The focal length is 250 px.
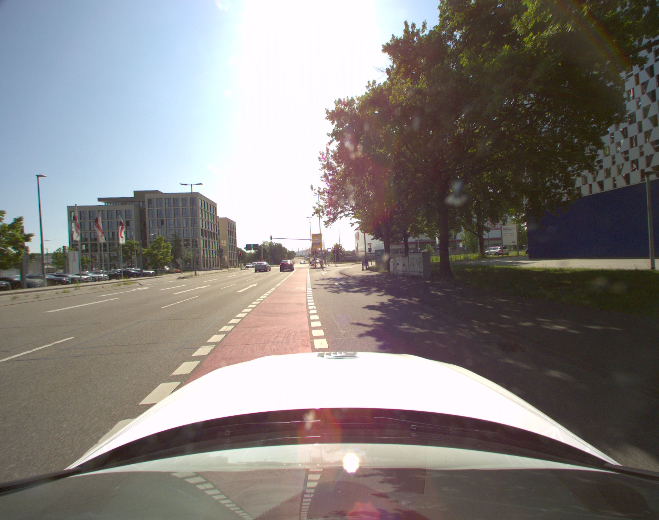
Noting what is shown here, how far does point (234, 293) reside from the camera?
38.9 feet

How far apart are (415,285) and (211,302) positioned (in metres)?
9.10

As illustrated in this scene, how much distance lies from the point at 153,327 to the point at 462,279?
12412 millimetres

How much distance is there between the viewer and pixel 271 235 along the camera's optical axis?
4609 centimetres

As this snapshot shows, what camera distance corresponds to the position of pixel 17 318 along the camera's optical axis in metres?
7.28

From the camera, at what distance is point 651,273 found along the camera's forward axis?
888cm

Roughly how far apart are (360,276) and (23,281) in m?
31.7

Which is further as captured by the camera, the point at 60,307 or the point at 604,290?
the point at 60,307

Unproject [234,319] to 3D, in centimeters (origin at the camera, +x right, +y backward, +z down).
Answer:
(-261, -644, 157)

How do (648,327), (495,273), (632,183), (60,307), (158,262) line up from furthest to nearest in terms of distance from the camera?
(158,262), (632,183), (495,273), (60,307), (648,327)

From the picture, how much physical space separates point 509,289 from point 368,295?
5.15m

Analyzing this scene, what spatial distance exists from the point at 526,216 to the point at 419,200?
5244 millimetres

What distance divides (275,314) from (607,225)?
2417cm

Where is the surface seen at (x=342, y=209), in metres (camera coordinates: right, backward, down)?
(0.93, -25.87, -5.06)

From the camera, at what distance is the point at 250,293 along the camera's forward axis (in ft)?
38.4

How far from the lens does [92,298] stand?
11.1 meters

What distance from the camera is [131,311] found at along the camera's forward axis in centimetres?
796

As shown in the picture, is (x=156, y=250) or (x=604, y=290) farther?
(x=156, y=250)

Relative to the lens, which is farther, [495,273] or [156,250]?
[156,250]

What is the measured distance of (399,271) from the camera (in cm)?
1857

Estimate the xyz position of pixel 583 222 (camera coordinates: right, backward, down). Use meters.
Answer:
(19.43, -19.22, -2.81)

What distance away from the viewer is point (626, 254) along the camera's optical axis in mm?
16691

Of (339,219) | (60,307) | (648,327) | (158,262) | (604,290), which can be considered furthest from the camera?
(158,262)
